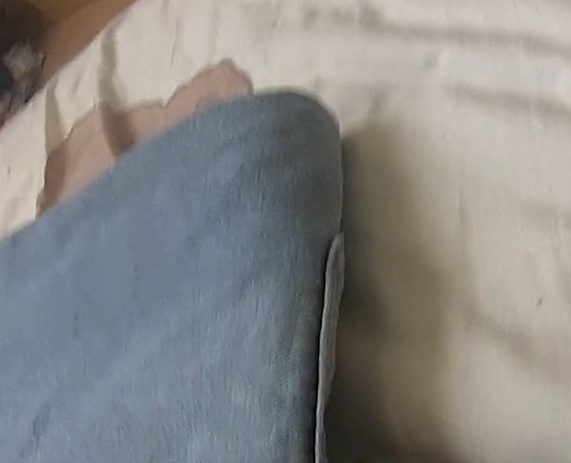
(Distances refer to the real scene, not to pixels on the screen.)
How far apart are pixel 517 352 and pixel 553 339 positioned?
0.038 ft

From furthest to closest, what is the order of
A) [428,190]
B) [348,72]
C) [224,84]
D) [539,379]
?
1. [224,84]
2. [348,72]
3. [428,190]
4. [539,379]

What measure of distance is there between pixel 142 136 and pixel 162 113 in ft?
0.06

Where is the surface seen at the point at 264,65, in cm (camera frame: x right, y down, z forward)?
(-1.1, -8.8, 32.0)

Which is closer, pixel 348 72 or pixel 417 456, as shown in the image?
pixel 417 456

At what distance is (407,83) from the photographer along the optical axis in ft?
0.82

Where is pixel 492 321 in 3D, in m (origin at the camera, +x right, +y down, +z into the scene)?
(0.063, 0.026, 0.181)

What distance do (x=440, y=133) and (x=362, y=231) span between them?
48 mm

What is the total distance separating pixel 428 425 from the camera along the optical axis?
0.581 ft

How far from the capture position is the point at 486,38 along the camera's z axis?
23.3 cm

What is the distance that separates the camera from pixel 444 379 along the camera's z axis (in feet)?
0.59

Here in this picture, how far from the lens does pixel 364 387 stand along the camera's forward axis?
19.6 cm

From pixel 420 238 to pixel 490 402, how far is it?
6.4 centimetres

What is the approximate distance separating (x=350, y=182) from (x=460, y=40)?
7.6 centimetres

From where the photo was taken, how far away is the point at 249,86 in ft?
1.04

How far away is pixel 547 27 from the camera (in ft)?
0.70

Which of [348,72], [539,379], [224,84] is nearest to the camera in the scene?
[539,379]

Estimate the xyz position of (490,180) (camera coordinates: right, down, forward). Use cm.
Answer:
(7.0, -1.9, 20.5)

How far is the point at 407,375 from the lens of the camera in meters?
0.19

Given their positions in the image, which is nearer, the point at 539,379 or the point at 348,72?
the point at 539,379

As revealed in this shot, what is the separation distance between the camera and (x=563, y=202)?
185mm

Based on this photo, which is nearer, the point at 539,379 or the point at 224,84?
the point at 539,379

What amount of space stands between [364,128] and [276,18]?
0.12 metres
